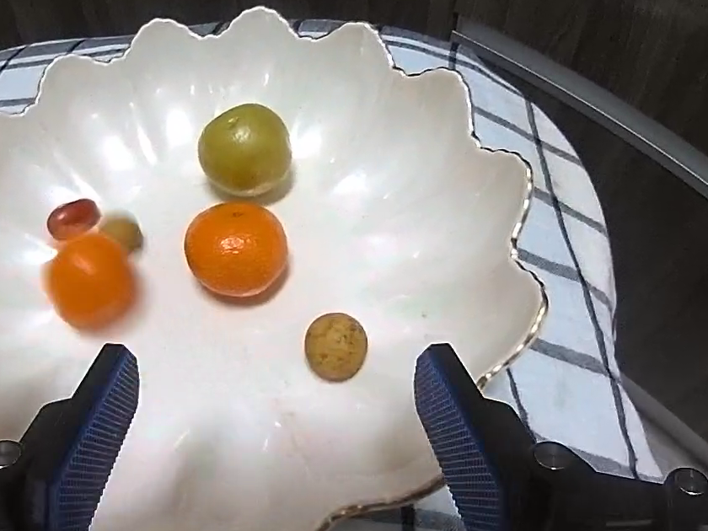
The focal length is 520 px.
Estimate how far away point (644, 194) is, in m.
0.423
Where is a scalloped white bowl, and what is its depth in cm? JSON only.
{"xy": [243, 453], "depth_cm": 19.1}
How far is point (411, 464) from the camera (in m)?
0.145
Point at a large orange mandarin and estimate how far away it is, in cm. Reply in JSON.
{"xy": [233, 240], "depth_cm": 21.9}
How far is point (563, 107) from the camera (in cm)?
45.2
